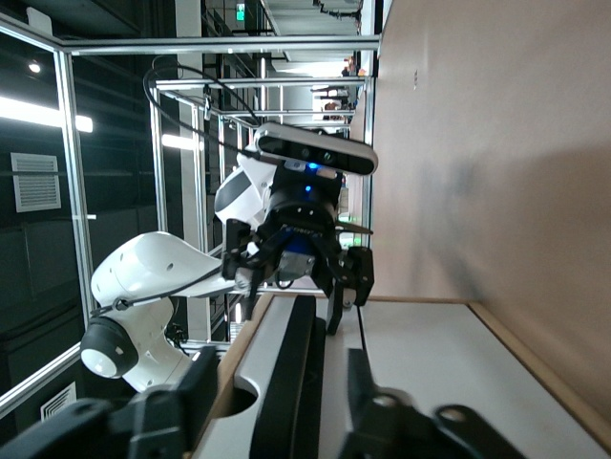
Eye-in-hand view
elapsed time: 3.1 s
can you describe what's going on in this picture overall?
a white robot arm with a black gripper and a camera mounted on it reaches over a pale work surface with wooden edging. metal framing stands around it, with a dark area on the left and a plain brownish surface on the right. more black gripper parts show up close along the bottom edge.
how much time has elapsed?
3.1 s
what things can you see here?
a white robot arm, a black gripper, a camera bar, cables, metal framing, a pale work surface with wooden edging, wall vents and bright lights.
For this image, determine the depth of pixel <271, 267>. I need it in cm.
32.8cm
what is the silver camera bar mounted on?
the black gripper end of the robot arm
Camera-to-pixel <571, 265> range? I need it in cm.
20.8cm
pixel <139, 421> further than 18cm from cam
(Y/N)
N
